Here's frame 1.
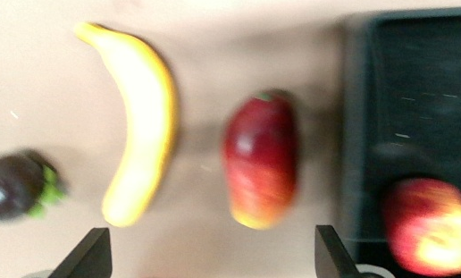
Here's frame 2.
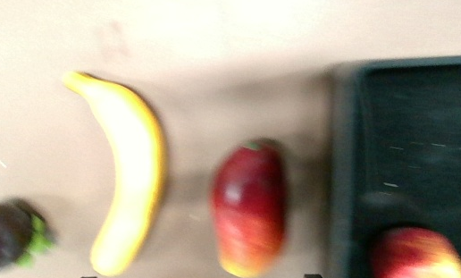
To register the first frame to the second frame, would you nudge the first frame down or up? down
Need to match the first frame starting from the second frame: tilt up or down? down
